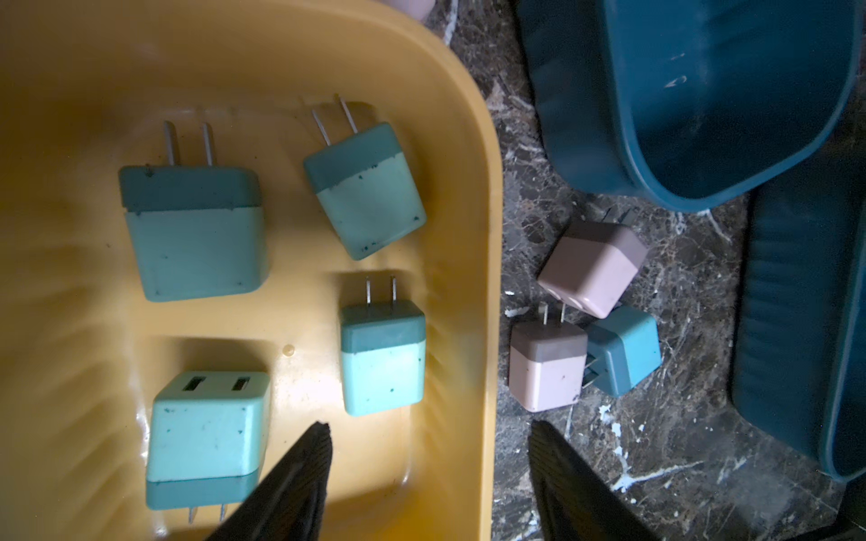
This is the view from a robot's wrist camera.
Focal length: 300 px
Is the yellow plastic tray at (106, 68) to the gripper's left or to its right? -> left
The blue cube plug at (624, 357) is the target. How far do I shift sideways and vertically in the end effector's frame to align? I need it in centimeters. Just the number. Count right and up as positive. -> +12.5, -4.9
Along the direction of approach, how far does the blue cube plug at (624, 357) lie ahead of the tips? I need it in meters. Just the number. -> 0.085
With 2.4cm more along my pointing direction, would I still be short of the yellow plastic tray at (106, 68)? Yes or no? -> yes
